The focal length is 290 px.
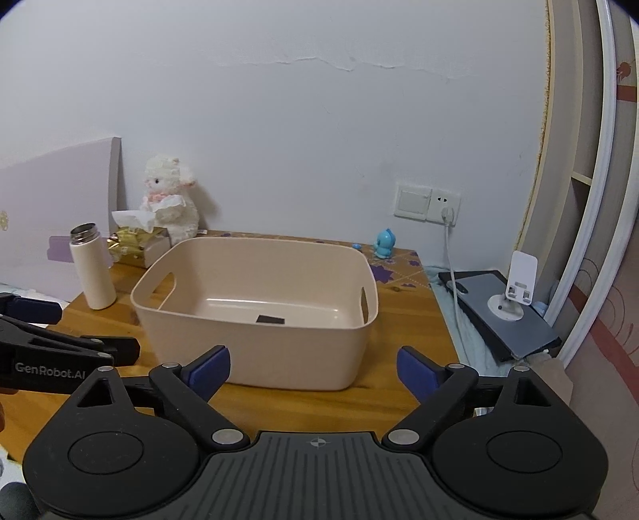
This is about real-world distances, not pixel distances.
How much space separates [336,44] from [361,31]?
0.233 feet

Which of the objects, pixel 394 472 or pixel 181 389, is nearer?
pixel 394 472

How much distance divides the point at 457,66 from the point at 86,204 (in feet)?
3.598

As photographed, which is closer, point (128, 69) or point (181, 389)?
point (181, 389)

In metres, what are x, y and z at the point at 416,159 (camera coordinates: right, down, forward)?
(0.246, -0.300, 0.667)

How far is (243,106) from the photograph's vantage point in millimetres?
629

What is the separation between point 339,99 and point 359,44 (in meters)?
0.156

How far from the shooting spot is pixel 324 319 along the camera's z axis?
1.626 ft

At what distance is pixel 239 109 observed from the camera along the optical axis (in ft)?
2.072

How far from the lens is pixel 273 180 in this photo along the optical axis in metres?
0.724

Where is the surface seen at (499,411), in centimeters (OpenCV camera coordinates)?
(4.6, 3.3, 6.0)

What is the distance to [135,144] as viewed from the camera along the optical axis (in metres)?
0.680

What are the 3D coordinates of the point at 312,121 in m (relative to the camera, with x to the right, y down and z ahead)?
(-0.011, -0.382, 0.641)

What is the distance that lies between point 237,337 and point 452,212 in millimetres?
654

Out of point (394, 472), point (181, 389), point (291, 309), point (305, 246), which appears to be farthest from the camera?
point (291, 309)

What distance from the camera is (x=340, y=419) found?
33.6 centimetres

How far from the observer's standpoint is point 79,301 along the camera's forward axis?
1.548ft

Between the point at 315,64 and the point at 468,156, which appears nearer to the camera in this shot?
the point at 315,64

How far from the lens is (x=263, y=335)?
298 mm

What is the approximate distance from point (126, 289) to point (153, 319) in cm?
30.9

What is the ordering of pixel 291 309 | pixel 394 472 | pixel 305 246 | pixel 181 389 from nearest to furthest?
1. pixel 394 472
2. pixel 181 389
3. pixel 305 246
4. pixel 291 309

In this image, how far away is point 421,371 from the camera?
0.359 ft

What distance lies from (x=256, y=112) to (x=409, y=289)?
54.8 centimetres
